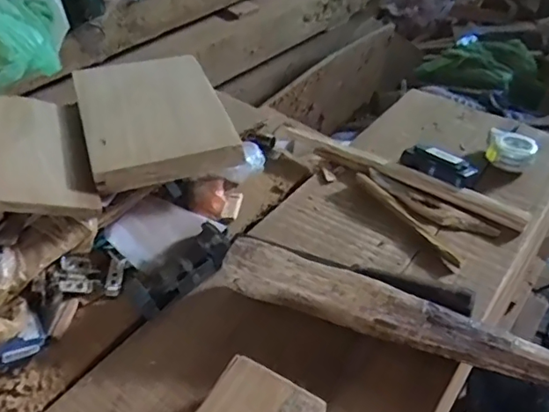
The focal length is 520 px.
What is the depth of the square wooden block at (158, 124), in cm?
74.2
